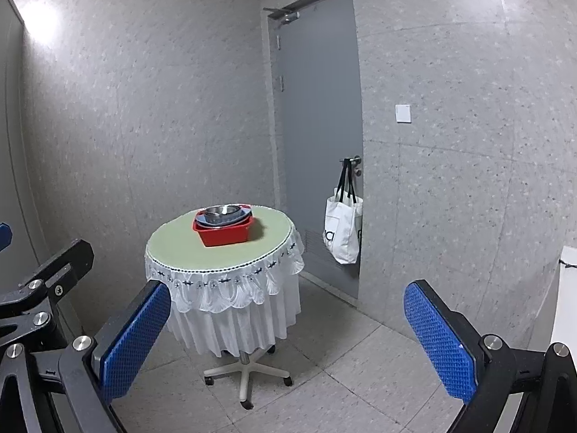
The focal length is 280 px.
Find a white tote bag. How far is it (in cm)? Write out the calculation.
Location: (343, 214)
Opposite edges: (339, 262), (349, 160)
Size in the image = sqrt((349 - 339)**2 + (262 - 160)**2) = 102 px
Real size ~ 58.5 cm
Depth = focal length * real size / size in the image = 280 * 58.5 / 102 = 160.6 cm
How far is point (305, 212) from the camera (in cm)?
204.4
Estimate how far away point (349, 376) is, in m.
1.210
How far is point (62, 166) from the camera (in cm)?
125.3
